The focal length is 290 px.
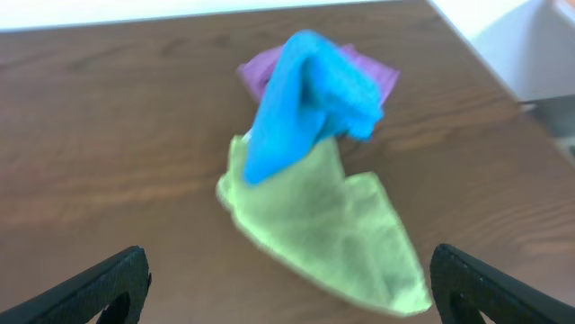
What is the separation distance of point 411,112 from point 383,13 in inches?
9.78

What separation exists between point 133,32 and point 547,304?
57.1 cm

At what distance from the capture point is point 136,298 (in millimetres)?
90

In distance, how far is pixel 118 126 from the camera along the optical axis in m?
0.384

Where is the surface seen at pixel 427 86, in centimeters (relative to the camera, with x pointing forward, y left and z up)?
(47.6, -23.3, 12.1)

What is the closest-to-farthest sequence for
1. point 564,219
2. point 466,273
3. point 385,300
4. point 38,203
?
point 466,273
point 385,300
point 38,203
point 564,219

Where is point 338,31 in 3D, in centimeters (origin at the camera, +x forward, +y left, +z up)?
(52.7, -9.7, 23.5)

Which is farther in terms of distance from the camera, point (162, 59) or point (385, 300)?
point (162, 59)

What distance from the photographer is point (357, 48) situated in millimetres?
508

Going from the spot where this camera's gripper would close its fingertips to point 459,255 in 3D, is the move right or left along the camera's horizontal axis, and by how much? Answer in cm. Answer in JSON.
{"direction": "right", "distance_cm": 4.9}

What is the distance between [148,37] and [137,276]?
48.7cm

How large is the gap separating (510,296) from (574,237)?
440mm

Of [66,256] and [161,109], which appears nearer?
[66,256]

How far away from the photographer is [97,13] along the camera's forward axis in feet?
1.580

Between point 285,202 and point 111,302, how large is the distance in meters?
0.256

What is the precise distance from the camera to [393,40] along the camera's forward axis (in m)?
0.529

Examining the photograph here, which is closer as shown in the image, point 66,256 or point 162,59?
point 66,256

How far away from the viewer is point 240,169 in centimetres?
34.2

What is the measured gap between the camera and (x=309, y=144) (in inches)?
14.01

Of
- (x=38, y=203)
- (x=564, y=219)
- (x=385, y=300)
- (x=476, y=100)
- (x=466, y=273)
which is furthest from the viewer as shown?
(x=476, y=100)

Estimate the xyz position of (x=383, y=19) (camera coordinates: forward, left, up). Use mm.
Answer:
(558, -189, 272)

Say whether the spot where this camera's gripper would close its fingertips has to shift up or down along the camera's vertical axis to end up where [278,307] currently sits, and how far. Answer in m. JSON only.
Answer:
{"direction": "down", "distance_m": 0.114}

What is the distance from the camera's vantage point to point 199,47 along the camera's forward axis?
1.556ft

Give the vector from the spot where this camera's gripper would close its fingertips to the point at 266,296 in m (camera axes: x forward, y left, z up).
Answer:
(0.204, 0.019, -0.104)

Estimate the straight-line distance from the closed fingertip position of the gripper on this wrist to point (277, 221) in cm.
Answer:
22.7

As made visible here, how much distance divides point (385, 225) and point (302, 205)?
10.3 cm

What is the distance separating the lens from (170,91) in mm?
422
